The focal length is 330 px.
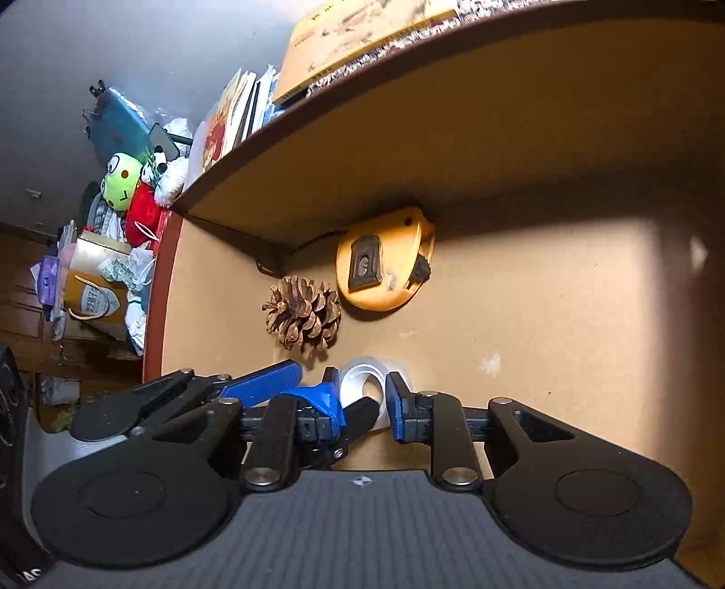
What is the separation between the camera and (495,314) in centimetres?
16.1

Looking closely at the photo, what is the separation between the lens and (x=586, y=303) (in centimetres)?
13.2

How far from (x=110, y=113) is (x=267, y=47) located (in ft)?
1.232

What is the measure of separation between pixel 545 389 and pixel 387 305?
96mm

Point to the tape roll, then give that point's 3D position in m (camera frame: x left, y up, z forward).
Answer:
(357, 369), at (0.002, -0.042, 0.188)

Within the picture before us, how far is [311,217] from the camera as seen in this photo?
0.211m

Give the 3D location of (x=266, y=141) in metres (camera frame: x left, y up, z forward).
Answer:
(0.044, 0.070, 0.140)

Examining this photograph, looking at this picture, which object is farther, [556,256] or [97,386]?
[97,386]

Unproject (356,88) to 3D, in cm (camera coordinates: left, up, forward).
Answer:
(0.2, 7.6, 10.7)

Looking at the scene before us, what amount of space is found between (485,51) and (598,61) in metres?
0.040

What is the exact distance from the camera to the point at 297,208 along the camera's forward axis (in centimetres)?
20.0

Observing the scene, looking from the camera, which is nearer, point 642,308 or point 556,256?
point 642,308

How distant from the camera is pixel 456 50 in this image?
3.33 inches

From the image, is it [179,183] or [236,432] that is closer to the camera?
[236,432]

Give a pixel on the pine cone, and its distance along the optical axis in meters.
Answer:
[303,317], 0.202 meters

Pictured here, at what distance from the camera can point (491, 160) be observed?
0.139m

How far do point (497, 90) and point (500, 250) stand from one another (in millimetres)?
87

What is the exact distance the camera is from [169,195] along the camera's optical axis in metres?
0.497

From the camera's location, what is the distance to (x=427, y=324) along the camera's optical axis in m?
0.184
